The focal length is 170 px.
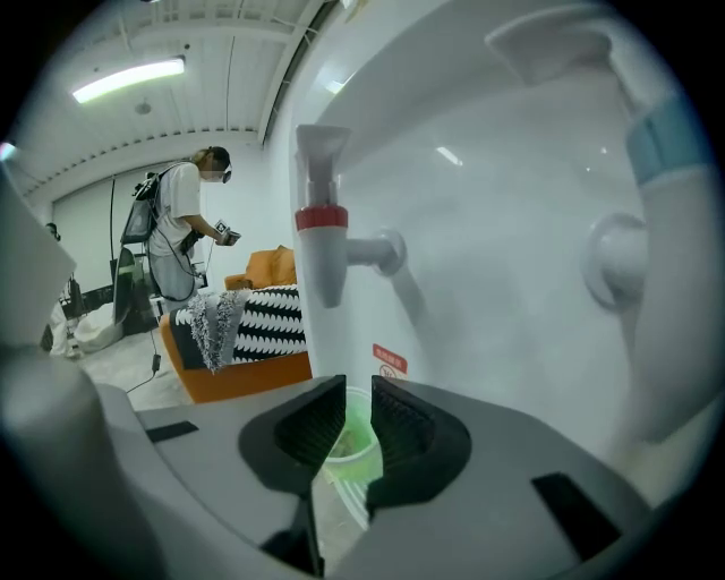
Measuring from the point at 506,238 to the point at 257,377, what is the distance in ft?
1.953

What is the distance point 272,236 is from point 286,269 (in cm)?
183.4

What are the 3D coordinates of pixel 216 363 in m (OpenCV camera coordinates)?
(-0.386, 0.191, 0.357)

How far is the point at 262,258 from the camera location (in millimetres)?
1724

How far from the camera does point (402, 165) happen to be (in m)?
0.092

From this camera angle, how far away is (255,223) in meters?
2.190

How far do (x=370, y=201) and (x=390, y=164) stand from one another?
0.092 ft

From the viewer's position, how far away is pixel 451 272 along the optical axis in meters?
0.087

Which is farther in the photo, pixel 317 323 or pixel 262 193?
pixel 262 193

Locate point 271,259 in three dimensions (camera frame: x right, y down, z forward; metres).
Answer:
(-0.987, -0.350, 1.735)

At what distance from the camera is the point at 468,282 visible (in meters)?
0.066

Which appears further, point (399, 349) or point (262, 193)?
point (262, 193)

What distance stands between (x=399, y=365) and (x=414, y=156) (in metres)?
0.133

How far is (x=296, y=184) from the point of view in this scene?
13.4 cm

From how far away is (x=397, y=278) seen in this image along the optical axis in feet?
0.358

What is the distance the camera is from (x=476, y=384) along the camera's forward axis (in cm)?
6.5

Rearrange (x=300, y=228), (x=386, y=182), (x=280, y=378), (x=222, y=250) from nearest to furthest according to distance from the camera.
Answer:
(x=300, y=228) < (x=386, y=182) < (x=280, y=378) < (x=222, y=250)
